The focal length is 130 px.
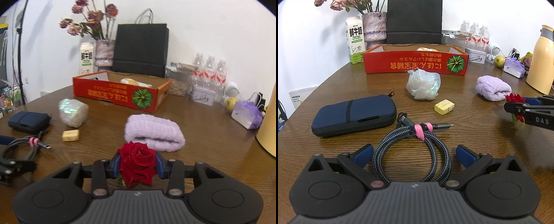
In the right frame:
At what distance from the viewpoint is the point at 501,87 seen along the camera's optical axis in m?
0.239

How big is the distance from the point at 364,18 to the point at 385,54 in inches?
12.51

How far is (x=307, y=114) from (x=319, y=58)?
665 mm

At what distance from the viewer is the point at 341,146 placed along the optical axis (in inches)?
6.14

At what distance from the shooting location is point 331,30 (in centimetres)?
51.8

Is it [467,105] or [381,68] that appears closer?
[467,105]

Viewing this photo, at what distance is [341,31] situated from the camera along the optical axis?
53.6cm

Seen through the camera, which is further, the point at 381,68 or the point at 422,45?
the point at 422,45

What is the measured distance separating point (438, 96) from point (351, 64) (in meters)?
0.476

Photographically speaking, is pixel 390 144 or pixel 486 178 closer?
pixel 486 178

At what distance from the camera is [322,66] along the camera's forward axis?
2.120ft

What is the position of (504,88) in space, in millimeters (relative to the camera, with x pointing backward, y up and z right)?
(-245, 62, 210)

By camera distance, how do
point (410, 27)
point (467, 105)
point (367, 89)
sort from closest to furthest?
point (467, 105), point (367, 89), point (410, 27)

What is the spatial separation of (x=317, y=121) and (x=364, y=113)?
84 millimetres

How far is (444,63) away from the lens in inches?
14.08

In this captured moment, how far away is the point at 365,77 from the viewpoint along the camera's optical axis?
358 millimetres

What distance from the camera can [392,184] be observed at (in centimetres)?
5.8

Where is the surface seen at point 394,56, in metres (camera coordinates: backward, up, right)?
(-0.347, 0.171, -0.060)

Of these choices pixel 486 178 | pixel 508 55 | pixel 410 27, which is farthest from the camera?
pixel 508 55

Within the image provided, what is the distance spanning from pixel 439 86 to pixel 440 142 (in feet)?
0.363

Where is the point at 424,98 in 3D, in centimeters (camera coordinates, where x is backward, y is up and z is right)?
(-23.3, 3.0, 1.7)

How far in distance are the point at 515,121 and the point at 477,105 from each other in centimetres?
8.6

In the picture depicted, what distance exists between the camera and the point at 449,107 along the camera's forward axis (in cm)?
21.5
